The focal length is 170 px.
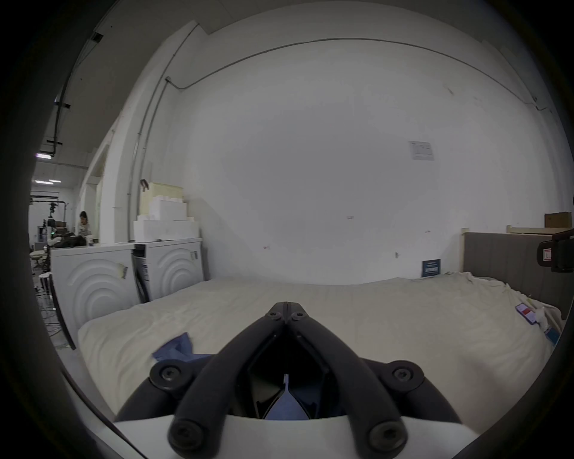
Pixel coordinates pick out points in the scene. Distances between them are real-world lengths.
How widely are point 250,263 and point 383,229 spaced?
42.02 inches

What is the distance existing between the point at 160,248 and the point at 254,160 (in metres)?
1.01

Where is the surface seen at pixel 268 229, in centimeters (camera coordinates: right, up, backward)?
(-15.1, 0.6, -132.0)

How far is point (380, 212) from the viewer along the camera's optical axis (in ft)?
3.55

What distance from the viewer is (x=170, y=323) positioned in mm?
538

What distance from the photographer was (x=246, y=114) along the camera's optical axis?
1.38 metres

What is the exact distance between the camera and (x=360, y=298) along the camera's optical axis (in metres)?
0.81

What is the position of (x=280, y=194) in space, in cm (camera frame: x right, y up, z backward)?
(-5.6, 27.4, -129.0)

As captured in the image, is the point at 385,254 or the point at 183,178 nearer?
the point at 385,254

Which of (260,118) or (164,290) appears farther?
(260,118)

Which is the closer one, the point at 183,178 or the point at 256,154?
the point at 256,154

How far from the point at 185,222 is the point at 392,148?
176.3 cm

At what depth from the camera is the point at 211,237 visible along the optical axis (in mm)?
1484

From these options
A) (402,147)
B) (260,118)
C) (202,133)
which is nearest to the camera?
(402,147)

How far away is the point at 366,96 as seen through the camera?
41.88 inches

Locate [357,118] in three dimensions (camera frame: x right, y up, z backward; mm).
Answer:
(563, 904, -1101)

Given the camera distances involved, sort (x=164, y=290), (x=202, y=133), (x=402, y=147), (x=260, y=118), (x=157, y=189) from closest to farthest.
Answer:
(x=164, y=290)
(x=402, y=147)
(x=157, y=189)
(x=260, y=118)
(x=202, y=133)

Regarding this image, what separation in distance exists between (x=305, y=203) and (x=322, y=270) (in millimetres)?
507

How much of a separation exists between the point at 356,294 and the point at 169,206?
1.42m

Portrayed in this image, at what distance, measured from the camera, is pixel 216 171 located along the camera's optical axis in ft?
4.80

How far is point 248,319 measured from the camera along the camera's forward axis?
25.56 inches

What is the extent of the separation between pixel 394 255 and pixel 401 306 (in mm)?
522

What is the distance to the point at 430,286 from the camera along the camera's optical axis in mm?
746
